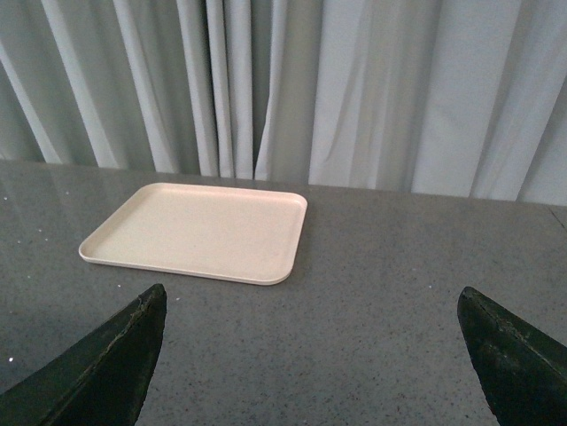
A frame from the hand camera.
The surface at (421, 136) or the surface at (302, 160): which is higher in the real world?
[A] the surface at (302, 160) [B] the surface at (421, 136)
[B]
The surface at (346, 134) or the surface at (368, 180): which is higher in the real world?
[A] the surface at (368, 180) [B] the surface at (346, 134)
[B]
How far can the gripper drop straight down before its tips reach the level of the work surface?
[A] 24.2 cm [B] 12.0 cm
[A]
